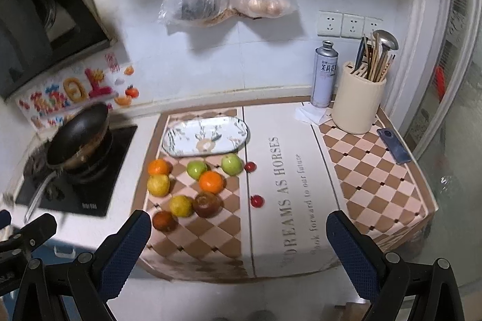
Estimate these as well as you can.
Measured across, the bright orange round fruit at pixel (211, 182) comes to 7 centimetres.
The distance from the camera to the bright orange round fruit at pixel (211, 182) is 54 centimetres.
